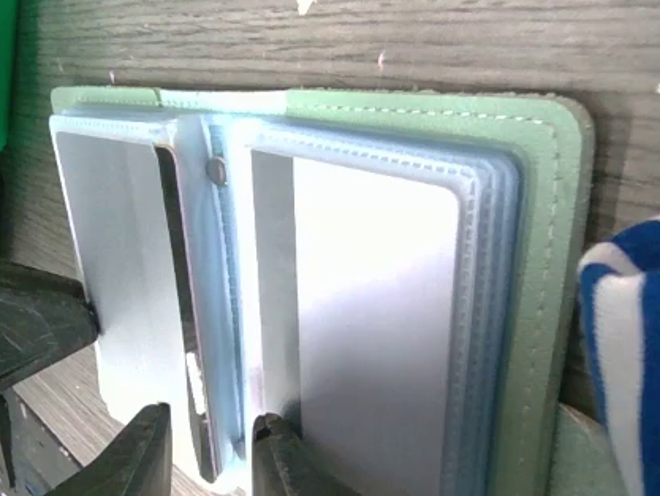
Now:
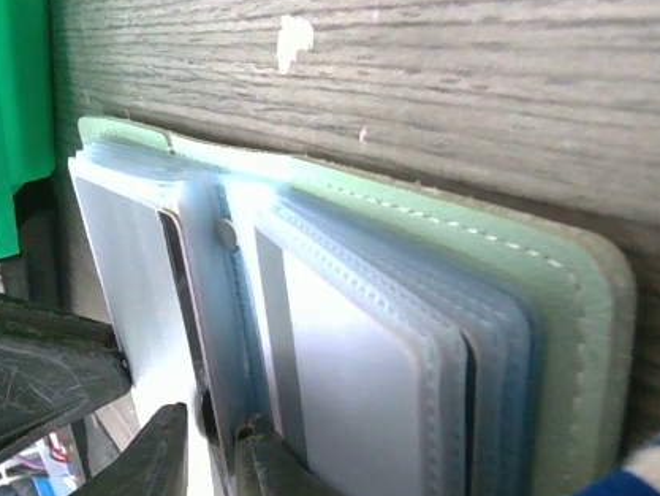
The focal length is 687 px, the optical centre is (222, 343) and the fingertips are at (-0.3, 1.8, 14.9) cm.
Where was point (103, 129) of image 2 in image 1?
[80, 94]
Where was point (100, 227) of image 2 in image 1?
[81, 179]
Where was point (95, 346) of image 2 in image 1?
[66, 296]
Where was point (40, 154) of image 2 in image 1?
out of view
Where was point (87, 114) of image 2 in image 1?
[59, 84]
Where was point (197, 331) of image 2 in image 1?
[187, 274]
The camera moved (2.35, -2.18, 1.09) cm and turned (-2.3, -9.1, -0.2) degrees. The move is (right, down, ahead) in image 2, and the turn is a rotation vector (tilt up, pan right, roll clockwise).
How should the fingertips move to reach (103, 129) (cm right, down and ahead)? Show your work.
Same point in image 1: (80, 94)
Lens distortion: small
Corrected for the turn = (80, 94) rotated by (2.3, 9.1, 0.2) degrees = (191, 67)
Parallax in x = 191 - 103 = 88 px
Pixels from centre = 191 - 222 = -31 px
Depth = (focal length * move right - pixels from centre * move ahead) / parallax = (687 * 2.35 - (-31) * 1.09) / 88 = (1614.45 - (-33.79)) / 88 = 1648.24 / 88 = 18.7 cm
Right of the camera = (x - centre x) * depth / focal length = (103 - 222) * 18.7 / 687 = -3.2 cm
Down from the camera = (y - centre y) * depth / focal length = (129 - 343) * 18.7 / 687 = -5.8 cm
From the fingertips = (right, down, depth) - fingertips = (-3.2, -5.8, 18.7) - (-0.3, 1.8, 14.9) = (-2.9, -7.6, 3.8) cm
If I closed now, would that point be between the fingertips? no
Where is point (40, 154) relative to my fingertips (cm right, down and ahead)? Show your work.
Same point in image 1: out of view, so can't triangulate
Depth by eye: about 24.6 cm
Right of the camera = (x - centre x) * depth / focal length = (40 - 222) * 24.6 / 687 = -6.5 cm
Down from the camera = (y - centre y) * depth / focal length = (154 - 343) * 24.6 / 687 = -6.8 cm
From the fingertips = (right, down, depth) - fingertips = (-6.5, -6.8, 24.6) - (-0.3, 1.8, 14.9) = (-6.2, -8.6, 9.7) cm
If I closed now, would that point be between the fingertips? no
